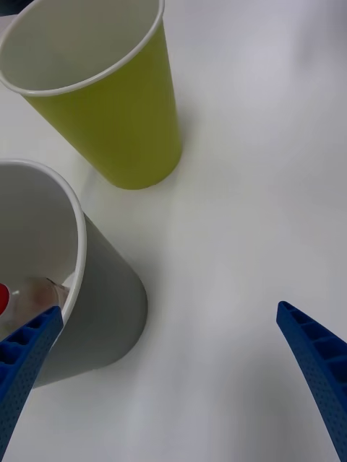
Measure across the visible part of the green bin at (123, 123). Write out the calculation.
True size ≈ 19.2 cm
Edge pixels: (20, 94), (173, 94)
Size in the image = 173 - 20 = 153 px
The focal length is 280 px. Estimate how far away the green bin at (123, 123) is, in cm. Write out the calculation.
Distance from the camera = focal length * true size / size in the image = 280 * 19.2 / 153 = 35.1 cm
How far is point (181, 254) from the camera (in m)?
0.42
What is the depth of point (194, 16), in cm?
63.6
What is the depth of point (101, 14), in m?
0.39
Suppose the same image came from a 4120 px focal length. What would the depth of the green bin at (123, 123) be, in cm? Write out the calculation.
Distance from the camera = focal length * true size / size in the image = 4120 * 19.2 / 153 = 517.0 cm
